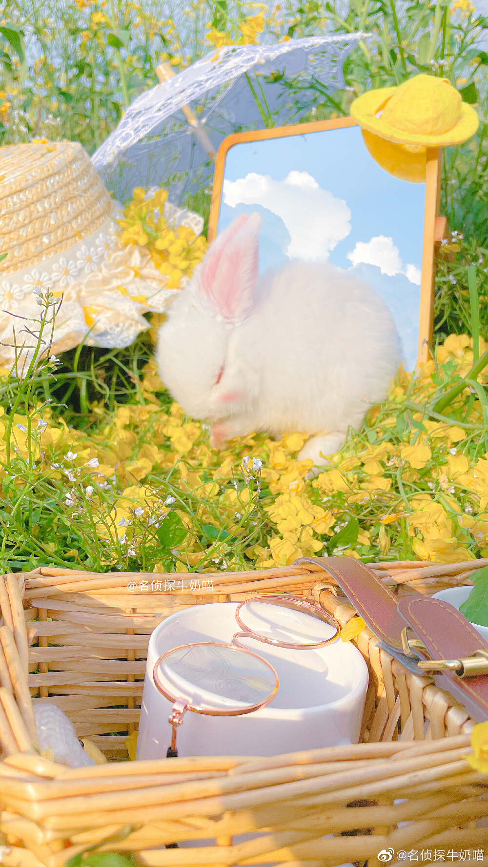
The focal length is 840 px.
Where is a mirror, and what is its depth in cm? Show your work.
Location: (337, 213)
Endpoints: (229, 137), (431, 281)
Apparent size = sqrt((431 - 229)^2 + (281 - 137)^2) = 248 px
True size ≈ 20.6 cm
Distance = focal length * true size / apparent size = 840 * 20.6 / 248 = 69.8 cm
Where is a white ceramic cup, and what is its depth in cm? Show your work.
Location: (269, 727)
Endpoints: (144, 691), (363, 698)
Apparent size = sqrt((363 - 144)^2 + (698 - 691)^2) = 219 px
True size ≈ 9.6 cm
Distance = focal length * true size / apparent size = 840 * 9.6 / 219 = 36.8 cm
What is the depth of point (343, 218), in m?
0.689
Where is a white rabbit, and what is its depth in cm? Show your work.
Location: (276, 347)
Endpoints: (169, 312), (389, 383)
Apparent size = sqrt((389 - 169)^2 + (383 - 312)^2) = 231 px
True size ≈ 16.5 cm
Distance = focal length * true size / apparent size = 840 * 16.5 / 231 = 60.0 cm
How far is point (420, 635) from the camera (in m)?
0.361
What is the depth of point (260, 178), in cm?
73.7
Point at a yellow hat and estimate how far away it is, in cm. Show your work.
Location: (416, 113)
Endpoints: (351, 108), (477, 119)
Apparent size = sqrt((477 - 351)^2 + (119 - 108)^2) = 126 px
True size ≈ 9.8 cm
Distance = focal length * true size / apparent size = 840 * 9.8 / 126 = 65.3 cm
